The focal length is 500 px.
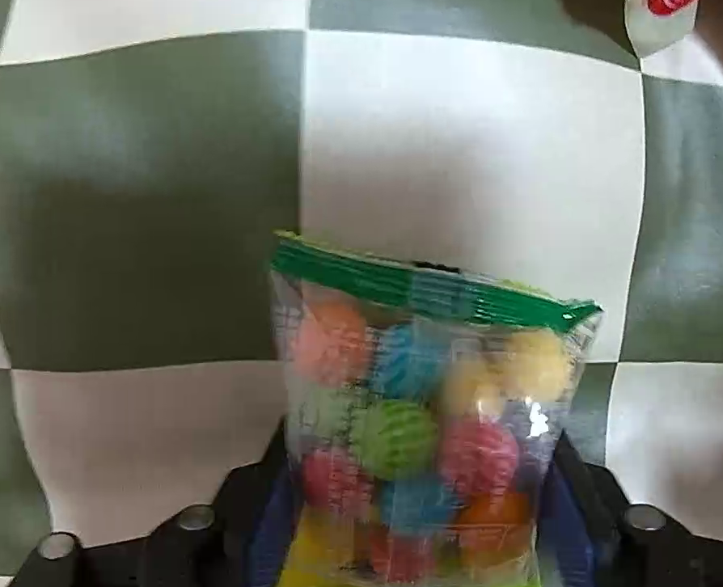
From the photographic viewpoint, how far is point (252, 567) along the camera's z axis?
0.236 feet

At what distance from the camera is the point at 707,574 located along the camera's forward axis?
0.182ft

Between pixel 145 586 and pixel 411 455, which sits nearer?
pixel 145 586

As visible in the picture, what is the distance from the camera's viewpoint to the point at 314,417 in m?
0.098

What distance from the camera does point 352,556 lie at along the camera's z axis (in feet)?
0.319

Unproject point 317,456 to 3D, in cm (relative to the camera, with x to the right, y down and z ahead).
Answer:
(-0.9, 3.3, 9.7)

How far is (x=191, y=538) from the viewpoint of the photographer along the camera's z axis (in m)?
0.072

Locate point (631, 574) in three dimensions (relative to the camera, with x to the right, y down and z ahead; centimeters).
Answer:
(4.1, 4.5, 6.1)

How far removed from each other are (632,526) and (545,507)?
0.027 m

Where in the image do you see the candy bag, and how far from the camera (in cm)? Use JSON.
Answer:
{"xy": [421, 438], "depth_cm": 9.5}

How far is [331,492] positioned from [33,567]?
62mm

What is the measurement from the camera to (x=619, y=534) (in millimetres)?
68

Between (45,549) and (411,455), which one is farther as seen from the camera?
(411,455)

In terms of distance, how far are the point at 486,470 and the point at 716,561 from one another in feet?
0.162

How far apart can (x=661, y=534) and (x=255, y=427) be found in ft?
0.336

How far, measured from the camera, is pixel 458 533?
0.095 metres

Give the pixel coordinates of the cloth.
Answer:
(154, 196)

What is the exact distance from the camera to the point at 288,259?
98mm
